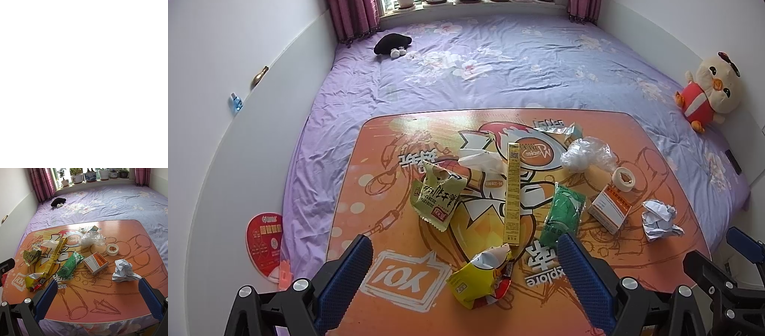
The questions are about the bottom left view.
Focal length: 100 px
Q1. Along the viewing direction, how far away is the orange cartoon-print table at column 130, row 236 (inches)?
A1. about 12.7 in

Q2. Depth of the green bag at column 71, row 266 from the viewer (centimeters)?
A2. about 27.2 cm

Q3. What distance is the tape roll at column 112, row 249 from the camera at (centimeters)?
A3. about 29.4 cm

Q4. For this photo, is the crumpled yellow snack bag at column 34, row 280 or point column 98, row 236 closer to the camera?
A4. the crumpled yellow snack bag at column 34, row 280

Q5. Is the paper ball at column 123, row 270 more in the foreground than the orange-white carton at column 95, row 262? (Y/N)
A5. Y

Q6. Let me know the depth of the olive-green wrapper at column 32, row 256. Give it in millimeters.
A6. about 294 mm

